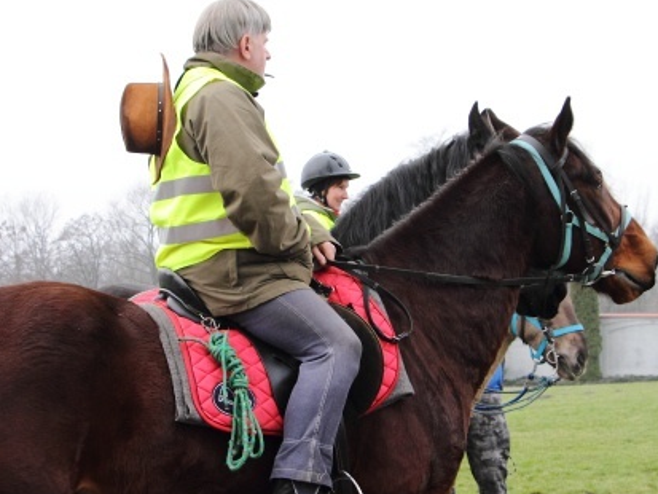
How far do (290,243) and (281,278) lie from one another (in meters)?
0.17

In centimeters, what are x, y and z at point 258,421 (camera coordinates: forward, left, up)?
(375, 27, -67)

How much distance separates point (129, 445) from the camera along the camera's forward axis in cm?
357

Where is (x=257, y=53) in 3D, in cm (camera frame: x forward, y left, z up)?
(407, 29, 80)

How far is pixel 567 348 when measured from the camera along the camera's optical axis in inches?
314

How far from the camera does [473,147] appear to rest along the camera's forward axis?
188 inches

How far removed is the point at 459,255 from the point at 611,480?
22.6 feet

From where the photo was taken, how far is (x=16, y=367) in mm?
3411

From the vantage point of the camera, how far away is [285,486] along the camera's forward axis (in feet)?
12.2

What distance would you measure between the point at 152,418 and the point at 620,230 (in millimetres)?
2472

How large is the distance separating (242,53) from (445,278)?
1.37 m

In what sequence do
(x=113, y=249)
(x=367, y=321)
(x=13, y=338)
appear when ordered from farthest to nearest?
(x=113, y=249) > (x=367, y=321) > (x=13, y=338)

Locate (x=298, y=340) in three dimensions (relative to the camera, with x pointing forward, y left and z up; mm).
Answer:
(3817, 117, -362)

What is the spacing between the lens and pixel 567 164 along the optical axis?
4.70 meters

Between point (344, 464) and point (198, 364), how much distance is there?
0.72 m

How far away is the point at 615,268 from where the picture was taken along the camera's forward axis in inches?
189

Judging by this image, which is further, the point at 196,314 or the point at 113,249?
the point at 113,249

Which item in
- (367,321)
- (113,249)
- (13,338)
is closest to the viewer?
(13,338)

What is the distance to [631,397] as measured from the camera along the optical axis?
22.7 m

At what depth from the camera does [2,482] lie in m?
3.30

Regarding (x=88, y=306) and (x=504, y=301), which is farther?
(x=504, y=301)

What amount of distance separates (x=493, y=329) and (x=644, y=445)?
971 cm

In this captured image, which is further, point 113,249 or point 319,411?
point 113,249
